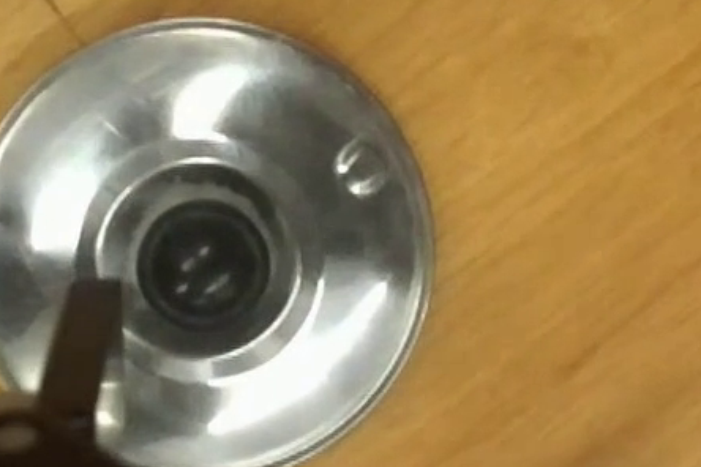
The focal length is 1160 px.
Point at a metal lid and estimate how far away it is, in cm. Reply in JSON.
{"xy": [198, 169], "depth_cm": 22.9}
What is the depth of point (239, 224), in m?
0.23
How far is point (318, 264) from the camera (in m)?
0.23
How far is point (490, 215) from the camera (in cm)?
24.4
